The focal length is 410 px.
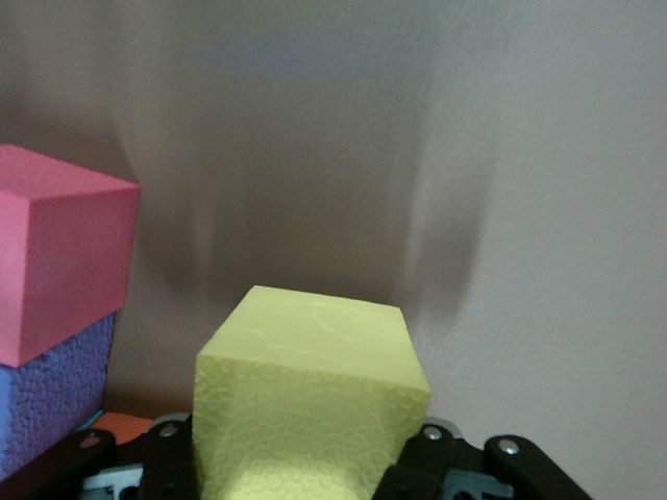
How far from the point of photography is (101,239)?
16.0 centimetres

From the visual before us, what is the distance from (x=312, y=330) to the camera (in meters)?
0.124

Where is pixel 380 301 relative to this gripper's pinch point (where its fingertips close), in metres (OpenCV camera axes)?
(0.030, -0.042, 0.012)

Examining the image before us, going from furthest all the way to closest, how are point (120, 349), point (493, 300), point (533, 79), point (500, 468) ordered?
1. point (120, 349)
2. point (493, 300)
3. point (533, 79)
4. point (500, 468)

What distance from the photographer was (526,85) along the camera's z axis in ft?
0.492

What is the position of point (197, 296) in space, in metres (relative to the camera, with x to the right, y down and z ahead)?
(-0.064, 0.019, 0.185)

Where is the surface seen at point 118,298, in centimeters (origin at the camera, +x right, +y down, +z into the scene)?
(-10.0, 2.0, 18.3)

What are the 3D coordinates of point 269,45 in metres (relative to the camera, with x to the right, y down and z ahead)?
(-0.026, -0.081, 0.156)

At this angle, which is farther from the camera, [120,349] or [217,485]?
[120,349]

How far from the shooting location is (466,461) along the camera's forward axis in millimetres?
108

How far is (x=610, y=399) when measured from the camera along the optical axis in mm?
176

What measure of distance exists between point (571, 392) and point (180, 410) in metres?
0.184

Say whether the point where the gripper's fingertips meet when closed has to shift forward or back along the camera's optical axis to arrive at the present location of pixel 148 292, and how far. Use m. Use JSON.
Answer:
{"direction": "forward", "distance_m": 0.023}

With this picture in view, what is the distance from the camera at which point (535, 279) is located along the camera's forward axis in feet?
0.548

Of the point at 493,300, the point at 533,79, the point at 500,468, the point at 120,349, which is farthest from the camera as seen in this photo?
the point at 120,349

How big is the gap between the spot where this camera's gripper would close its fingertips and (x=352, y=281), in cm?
5.4

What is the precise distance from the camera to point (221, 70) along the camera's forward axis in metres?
0.160

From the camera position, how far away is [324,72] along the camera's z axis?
15.6 cm

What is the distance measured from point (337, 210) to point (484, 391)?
104 mm

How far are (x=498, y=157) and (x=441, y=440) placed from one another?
106 millimetres

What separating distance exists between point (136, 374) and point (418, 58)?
192 mm

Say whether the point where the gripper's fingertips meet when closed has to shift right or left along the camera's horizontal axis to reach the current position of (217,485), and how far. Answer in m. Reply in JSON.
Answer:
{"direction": "left", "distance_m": 0.022}

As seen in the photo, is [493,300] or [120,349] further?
[120,349]

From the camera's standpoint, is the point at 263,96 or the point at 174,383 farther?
the point at 174,383

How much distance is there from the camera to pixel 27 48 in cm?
16.6

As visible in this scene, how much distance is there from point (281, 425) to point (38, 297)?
0.097m
